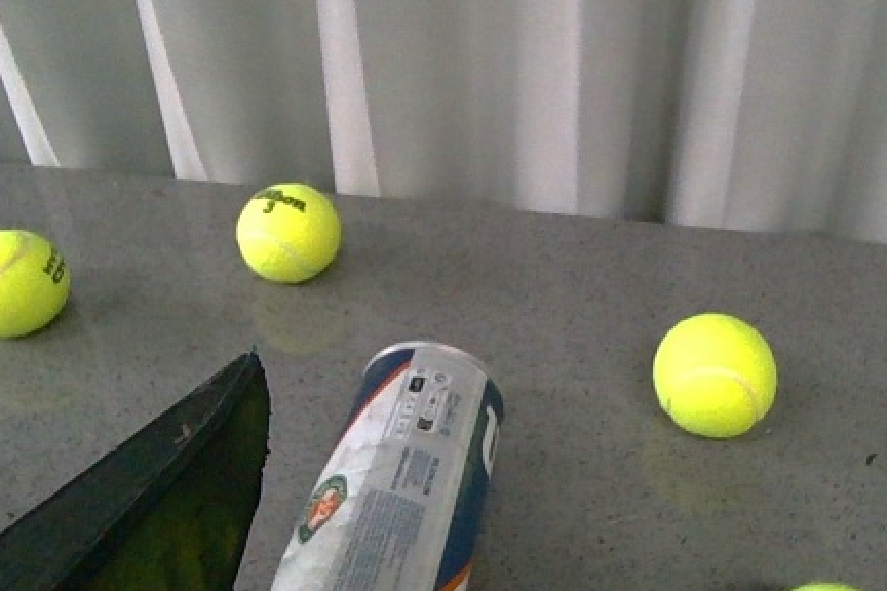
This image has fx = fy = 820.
Q: Is it true or false that the can at pixel (370,583) lies on the side of the yellow Wilson ball at pixel (713,372) opposite the right?
A: true
Q: If a rail moved the gripper sideways until it reached the can at pixel (370,583), would it carry the gripper right or left in the camera image?
A: left
